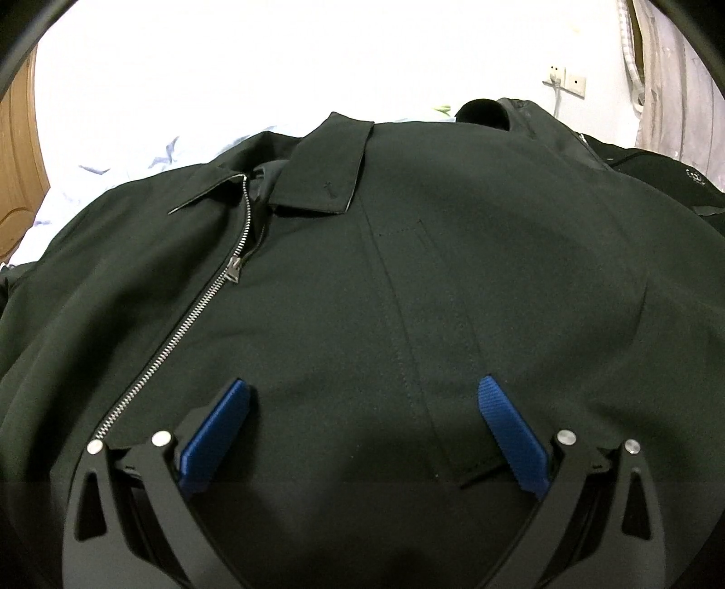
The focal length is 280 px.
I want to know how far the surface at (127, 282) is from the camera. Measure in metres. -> 0.123 m
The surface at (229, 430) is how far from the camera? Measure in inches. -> 3.4 in
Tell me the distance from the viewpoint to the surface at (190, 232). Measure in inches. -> 6.8 in
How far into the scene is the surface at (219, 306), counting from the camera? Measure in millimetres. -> 147 mm
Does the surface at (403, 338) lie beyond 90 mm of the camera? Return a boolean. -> true
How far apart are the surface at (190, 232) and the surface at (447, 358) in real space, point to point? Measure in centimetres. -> 18.9 cm
